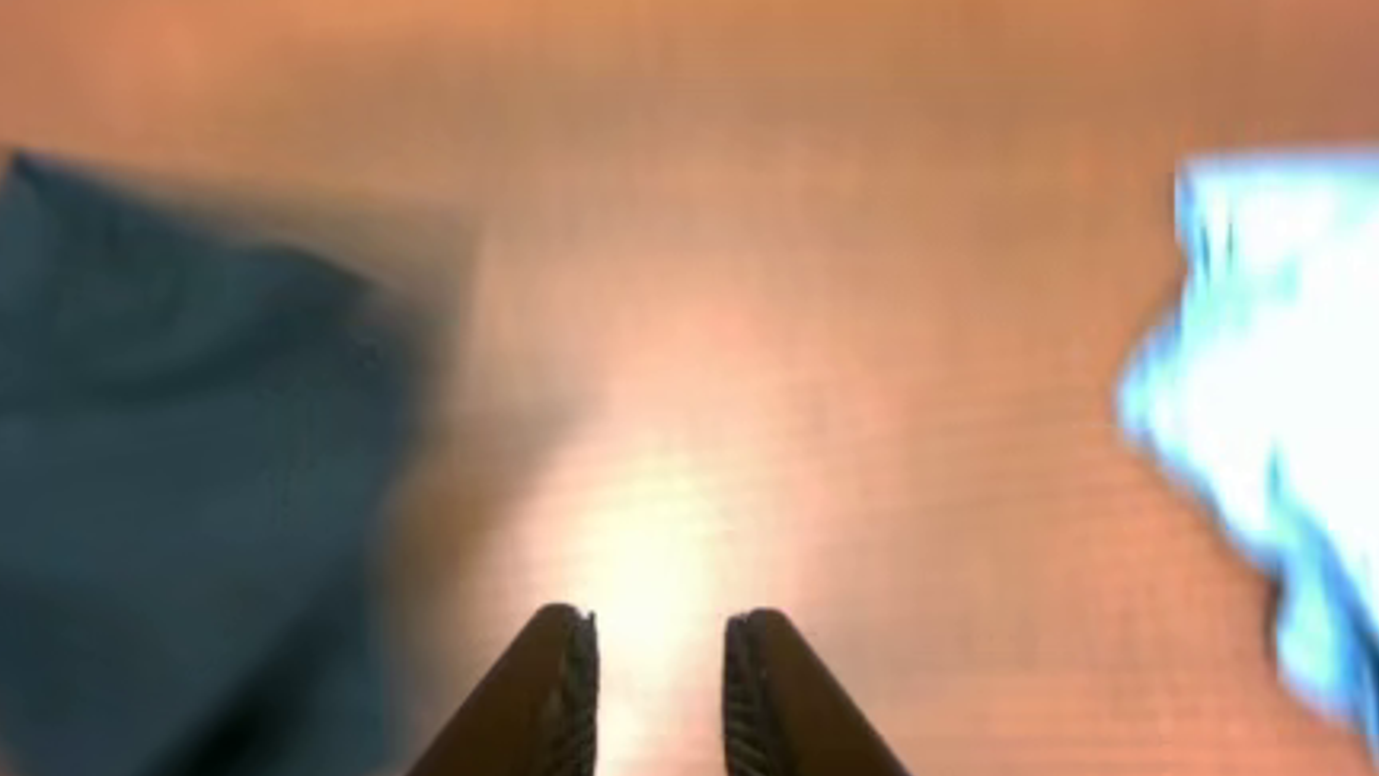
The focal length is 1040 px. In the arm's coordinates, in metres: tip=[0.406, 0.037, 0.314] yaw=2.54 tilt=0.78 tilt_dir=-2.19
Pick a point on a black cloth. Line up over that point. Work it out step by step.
Black cloth: at (65, 496)
Spot straight below the gripper: (642, 661)
Offset right in the image ≈ -0.235 m
Offset up in the image ≈ 0.061 m
Image right, in the arm's axes = (cos(yaw), sin(yaw)) = (cos(2.54), sin(2.54)) = (-0.824, 0.566)
Image up, in the arm's axes = (-sin(yaw), cos(yaw)) = (-0.566, -0.824)
Move = offset right · image right + offset up · image up = -0.235 · (-0.824, 0.566) + 0.061 · (-0.566, -0.824) = (0.159, -0.183) m
Target = tip + move = (0.406, 0.037) + (0.159, -0.183) = (0.565, -0.146) m
Distance to move = √(0.159² + (-0.183)²) = 0.242 m
Lined up before the move (within 0.02 m)? 0.242 ≥ 0.02, so no
